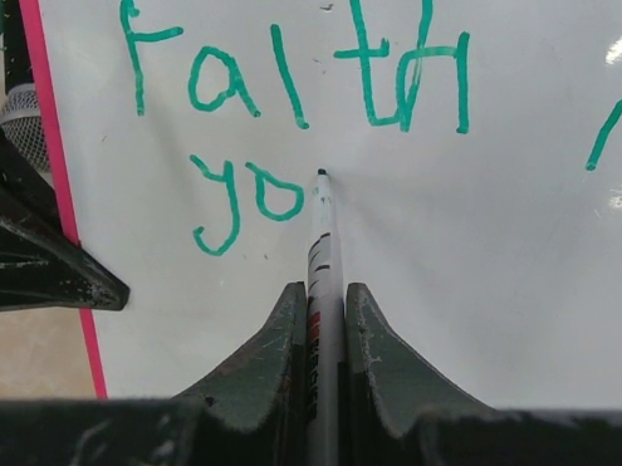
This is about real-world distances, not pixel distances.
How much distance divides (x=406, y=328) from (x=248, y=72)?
0.122 metres

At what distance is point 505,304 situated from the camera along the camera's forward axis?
0.211 meters

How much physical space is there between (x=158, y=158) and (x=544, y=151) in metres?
0.135

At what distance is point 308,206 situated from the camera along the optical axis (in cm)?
20.3

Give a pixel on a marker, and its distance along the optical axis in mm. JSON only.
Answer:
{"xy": [323, 255], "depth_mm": 155}

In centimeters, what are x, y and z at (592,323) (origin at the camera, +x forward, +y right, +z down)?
(20.8, 11.2, 3.6)

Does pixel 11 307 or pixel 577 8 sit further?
pixel 11 307

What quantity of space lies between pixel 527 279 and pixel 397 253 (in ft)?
0.165

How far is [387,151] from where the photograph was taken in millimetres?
184

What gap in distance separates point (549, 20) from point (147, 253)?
0.566ft

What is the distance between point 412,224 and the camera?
0.198m

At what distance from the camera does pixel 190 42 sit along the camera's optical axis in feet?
0.573

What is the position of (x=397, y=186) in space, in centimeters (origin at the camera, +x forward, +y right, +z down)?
(19.1, 3.1, -1.6)

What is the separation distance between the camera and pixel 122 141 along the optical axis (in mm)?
201

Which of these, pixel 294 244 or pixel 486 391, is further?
pixel 486 391

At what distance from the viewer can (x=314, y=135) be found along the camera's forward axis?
0.185 metres

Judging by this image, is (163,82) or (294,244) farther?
(294,244)

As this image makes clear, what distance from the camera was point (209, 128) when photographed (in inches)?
7.54
